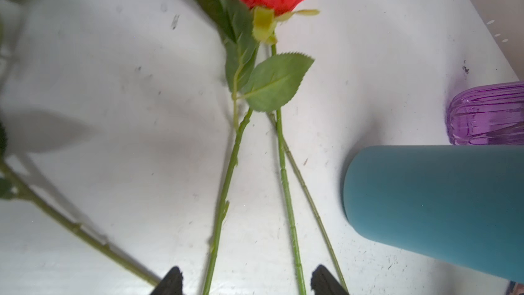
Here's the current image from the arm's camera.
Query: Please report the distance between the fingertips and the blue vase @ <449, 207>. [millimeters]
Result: 157 millimeters
